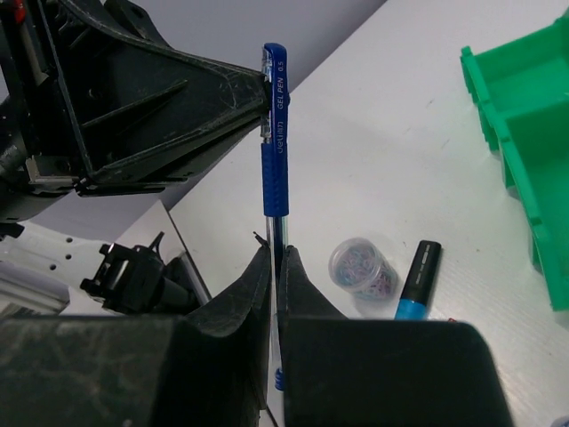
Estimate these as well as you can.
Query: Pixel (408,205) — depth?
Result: 43.2 centimetres
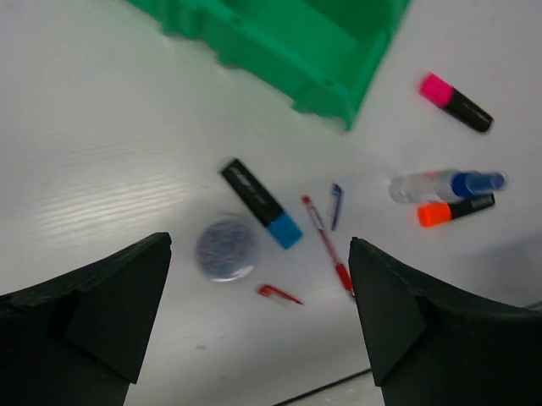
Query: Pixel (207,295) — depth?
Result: 33.1 centimetres
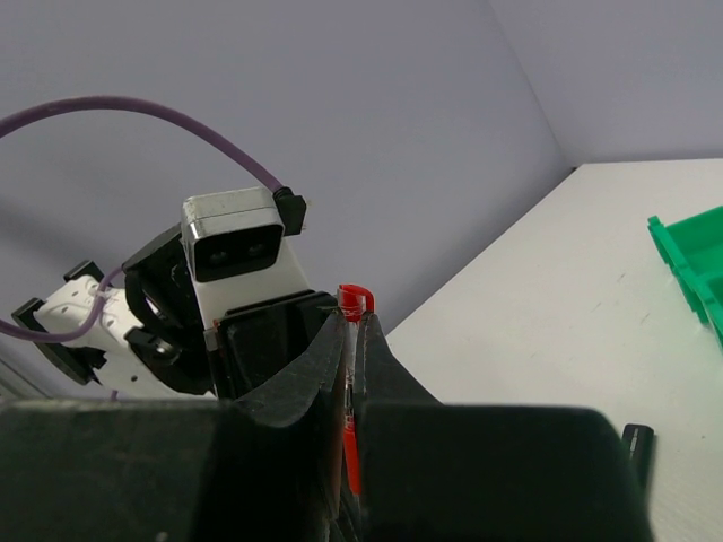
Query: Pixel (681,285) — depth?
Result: 42.5 centimetres
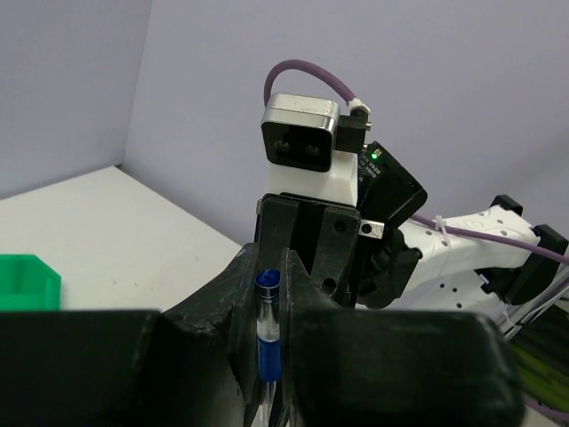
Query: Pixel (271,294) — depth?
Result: 12.9 centimetres
